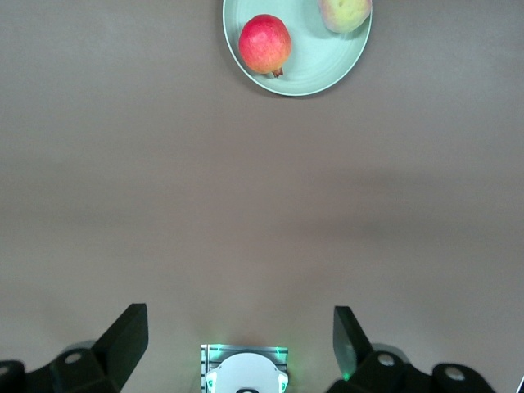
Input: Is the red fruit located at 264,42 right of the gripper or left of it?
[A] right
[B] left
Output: A
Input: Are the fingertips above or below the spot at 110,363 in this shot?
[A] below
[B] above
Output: B
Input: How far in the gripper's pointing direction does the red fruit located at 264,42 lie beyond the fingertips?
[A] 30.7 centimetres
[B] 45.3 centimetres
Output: A
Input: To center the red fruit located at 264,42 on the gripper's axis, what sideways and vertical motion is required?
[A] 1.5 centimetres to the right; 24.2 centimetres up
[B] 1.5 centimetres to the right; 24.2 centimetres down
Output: A
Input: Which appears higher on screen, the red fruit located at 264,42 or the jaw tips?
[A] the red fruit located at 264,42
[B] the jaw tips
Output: A
